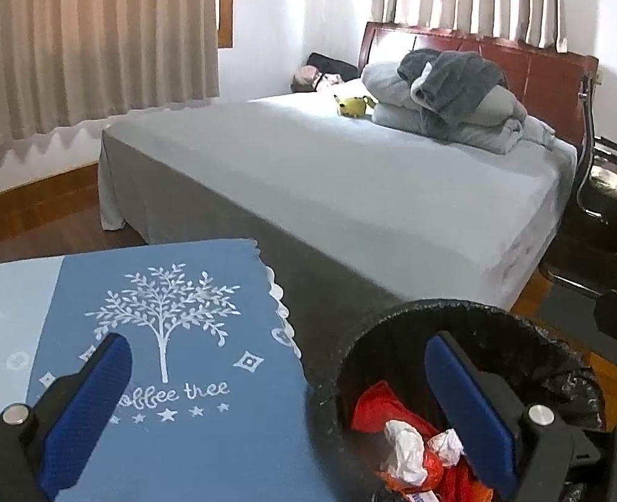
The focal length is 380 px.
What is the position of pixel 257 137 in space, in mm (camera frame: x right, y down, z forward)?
(-185, -422, 1342)

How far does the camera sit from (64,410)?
0.072 metres

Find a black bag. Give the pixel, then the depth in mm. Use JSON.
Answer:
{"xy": [551, 343], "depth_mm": 402}

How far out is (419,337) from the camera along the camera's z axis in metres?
0.461

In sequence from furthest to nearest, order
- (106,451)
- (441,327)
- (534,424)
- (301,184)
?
1. (301,184)
2. (441,327)
3. (106,451)
4. (534,424)

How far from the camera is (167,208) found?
4.035 ft

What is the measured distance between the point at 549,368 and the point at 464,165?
37.75 inches

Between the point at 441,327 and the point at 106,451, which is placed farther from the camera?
the point at 441,327

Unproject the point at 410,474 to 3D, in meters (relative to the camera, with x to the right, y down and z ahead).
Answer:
(0.106, 0.223, 0.317)

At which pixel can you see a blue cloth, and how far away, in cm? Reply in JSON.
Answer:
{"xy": [179, 435], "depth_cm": 31.0}

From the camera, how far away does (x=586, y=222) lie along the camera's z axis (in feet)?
5.392

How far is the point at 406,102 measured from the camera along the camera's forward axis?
1.581 metres

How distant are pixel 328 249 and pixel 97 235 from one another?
1.360 metres

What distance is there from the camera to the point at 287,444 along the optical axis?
0.314m

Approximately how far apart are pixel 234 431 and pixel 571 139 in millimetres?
2382

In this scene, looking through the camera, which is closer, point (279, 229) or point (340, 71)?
point (279, 229)

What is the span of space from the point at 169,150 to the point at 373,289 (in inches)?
36.31

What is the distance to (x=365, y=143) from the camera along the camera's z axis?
4.531ft

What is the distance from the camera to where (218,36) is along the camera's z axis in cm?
227.9
